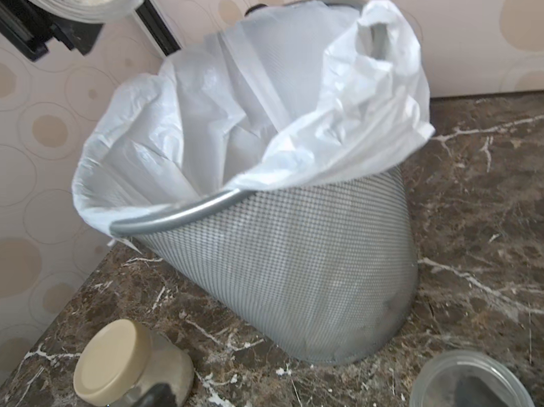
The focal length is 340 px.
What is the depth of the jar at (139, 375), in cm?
38.5
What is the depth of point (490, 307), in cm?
36.6
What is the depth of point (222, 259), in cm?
22.8
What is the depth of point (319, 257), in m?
0.264
